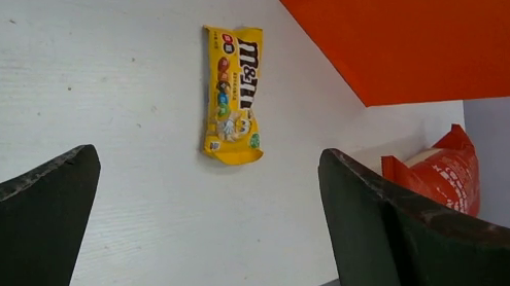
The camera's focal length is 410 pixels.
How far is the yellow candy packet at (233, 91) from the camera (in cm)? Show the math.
Real size ~ 12.6 cm
Endpoints: (232, 164), (234, 31)
Size in the image = sqrt((234 - 232)**2 + (164 - 31)**2) = 133 px
Distance from the camera = focal length * real size / size in the image = 410 * 12.6 / 133 = 38.8 cm
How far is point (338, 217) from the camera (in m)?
0.126
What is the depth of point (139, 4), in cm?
34.7
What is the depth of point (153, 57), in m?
0.351
